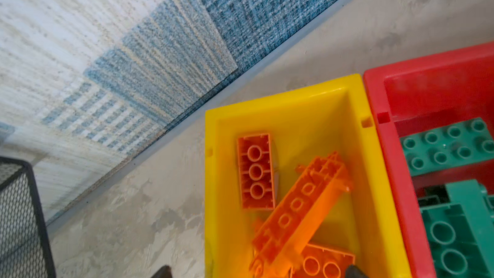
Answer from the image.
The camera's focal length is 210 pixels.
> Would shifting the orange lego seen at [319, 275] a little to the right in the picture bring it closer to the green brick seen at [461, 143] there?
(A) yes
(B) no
(A) yes
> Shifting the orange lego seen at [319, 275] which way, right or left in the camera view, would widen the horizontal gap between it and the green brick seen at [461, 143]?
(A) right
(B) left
(B) left
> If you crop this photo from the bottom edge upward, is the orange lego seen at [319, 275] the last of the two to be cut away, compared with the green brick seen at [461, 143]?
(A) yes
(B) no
(B) no
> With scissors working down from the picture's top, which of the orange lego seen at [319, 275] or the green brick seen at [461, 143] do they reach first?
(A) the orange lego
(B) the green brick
(B) the green brick
